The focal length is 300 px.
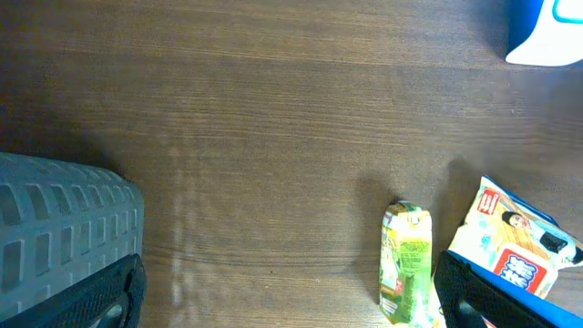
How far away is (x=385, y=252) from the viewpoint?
362 millimetres

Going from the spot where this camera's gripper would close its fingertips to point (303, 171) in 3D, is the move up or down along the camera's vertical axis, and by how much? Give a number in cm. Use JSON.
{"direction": "up", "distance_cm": 2.5}

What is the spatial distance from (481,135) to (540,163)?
88mm

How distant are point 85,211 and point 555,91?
563mm

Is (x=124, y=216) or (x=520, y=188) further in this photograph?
(x=520, y=188)

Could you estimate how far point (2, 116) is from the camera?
386 mm

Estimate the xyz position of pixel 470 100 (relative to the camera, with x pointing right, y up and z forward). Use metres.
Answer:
(0.236, 0.085, 0.391)

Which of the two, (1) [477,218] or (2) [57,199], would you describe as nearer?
(2) [57,199]

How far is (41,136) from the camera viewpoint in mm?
385

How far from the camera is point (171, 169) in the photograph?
38.6 centimetres

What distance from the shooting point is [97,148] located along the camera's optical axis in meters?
0.386

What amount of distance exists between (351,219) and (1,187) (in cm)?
33.2

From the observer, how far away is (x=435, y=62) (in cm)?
39.2

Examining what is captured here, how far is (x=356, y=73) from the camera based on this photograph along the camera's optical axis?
15.38 inches

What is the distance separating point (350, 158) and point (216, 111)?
0.186m

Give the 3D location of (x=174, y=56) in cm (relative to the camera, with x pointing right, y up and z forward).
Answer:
(-15.7, 14.4, 39.0)

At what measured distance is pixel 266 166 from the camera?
0.387m

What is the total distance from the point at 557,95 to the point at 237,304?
1.661ft

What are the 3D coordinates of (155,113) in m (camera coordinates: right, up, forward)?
(-0.181, 0.068, 0.388)

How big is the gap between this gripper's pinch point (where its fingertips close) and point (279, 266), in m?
0.305

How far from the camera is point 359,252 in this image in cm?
38.4

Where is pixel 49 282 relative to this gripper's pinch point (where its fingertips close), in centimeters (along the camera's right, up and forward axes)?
(-16.8, -4.8, 10.8)

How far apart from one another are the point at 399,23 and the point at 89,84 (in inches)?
16.53

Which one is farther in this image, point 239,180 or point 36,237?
point 239,180

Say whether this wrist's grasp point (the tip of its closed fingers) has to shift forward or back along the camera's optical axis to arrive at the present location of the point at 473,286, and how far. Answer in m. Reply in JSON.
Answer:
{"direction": "back", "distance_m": 0.021}

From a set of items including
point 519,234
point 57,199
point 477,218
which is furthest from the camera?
point 477,218

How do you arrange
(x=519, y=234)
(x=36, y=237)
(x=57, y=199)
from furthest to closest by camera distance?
1. (x=519, y=234)
2. (x=57, y=199)
3. (x=36, y=237)
